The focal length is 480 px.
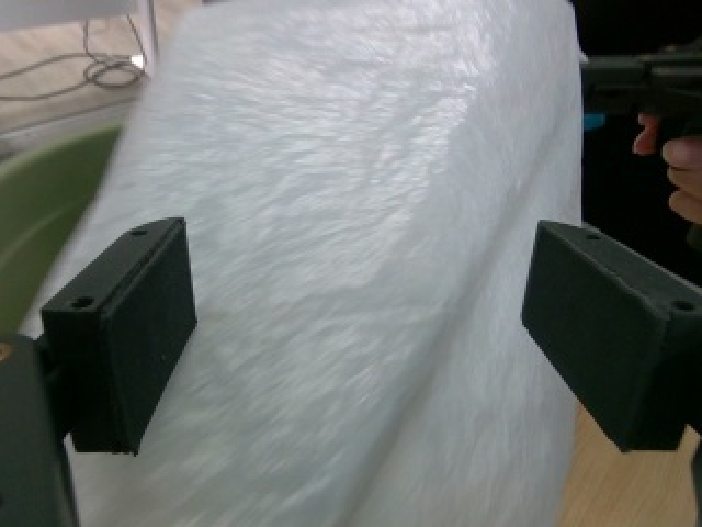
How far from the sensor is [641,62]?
0.232 metres

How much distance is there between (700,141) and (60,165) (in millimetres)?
295

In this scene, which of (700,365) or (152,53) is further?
(152,53)

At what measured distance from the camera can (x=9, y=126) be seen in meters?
1.567

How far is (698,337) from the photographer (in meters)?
0.073

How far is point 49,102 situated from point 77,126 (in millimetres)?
209

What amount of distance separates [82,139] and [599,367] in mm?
228

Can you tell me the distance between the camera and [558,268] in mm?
98

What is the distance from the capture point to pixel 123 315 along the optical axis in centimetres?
7.6

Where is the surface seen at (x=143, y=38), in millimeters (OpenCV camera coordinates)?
(-822, -892, 1847)

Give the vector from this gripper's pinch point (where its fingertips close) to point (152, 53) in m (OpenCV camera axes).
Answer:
(-0.803, -0.842, 1.777)

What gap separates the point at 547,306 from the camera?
0.103 m

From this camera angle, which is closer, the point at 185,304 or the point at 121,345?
the point at 121,345

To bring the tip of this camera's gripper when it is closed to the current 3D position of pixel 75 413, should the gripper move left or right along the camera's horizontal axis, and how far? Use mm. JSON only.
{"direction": "left", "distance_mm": 45}

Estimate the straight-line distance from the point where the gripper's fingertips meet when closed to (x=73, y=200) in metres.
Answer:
0.180

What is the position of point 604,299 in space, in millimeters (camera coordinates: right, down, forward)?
(45, 6, 86)

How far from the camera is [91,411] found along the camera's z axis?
0.075 metres

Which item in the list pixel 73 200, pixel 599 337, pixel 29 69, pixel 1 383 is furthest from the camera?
pixel 29 69

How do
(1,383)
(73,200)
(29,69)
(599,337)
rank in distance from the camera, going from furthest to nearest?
(29,69), (73,200), (599,337), (1,383)

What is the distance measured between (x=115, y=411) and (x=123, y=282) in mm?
21

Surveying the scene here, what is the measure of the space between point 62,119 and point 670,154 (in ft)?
6.209

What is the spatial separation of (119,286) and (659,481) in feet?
1.305

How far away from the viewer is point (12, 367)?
0.211 feet

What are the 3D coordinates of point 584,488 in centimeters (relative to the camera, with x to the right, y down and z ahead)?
(16.5, 15.9, 34.1)

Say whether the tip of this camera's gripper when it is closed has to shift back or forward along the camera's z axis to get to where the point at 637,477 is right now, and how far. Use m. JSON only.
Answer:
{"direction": "forward", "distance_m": 0.234}

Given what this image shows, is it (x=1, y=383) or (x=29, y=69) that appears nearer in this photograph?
(x=1, y=383)

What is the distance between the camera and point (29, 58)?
6.251 feet
